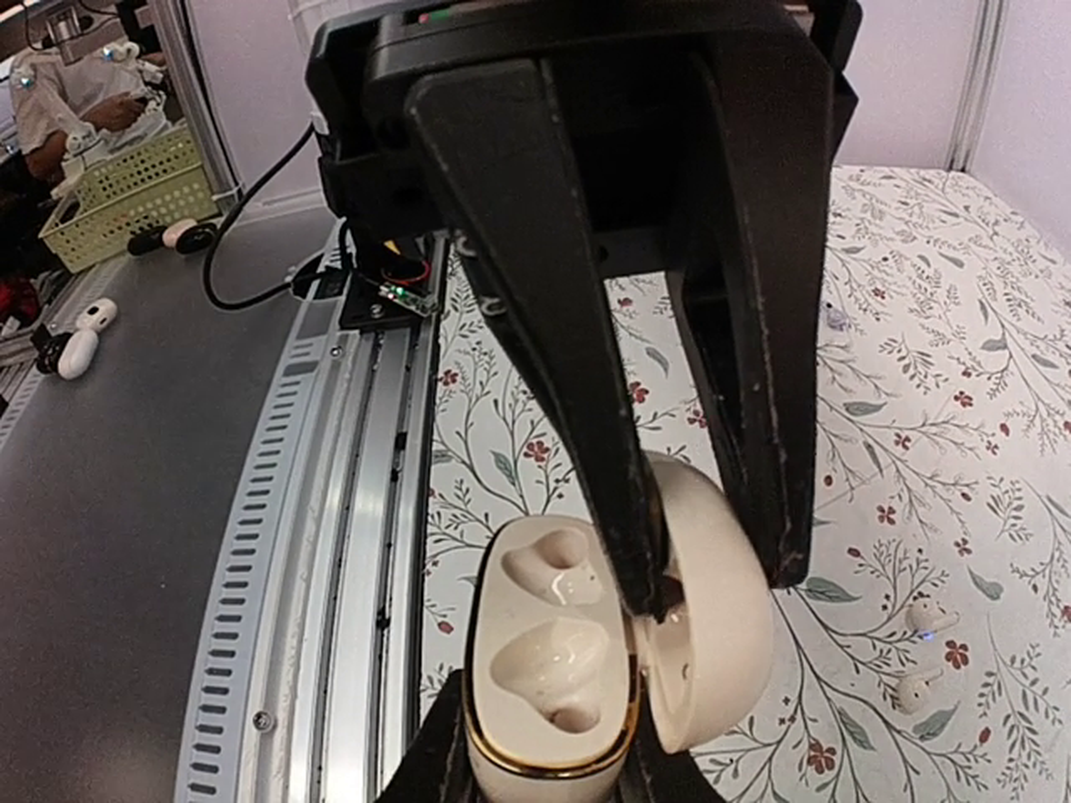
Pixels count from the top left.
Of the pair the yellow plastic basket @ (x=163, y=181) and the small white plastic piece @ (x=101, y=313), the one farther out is the yellow plastic basket.
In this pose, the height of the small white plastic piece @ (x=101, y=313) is 21 millimeters.
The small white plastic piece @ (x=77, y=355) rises 23 millimeters from the table.
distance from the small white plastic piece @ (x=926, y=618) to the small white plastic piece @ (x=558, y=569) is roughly 265 millimeters
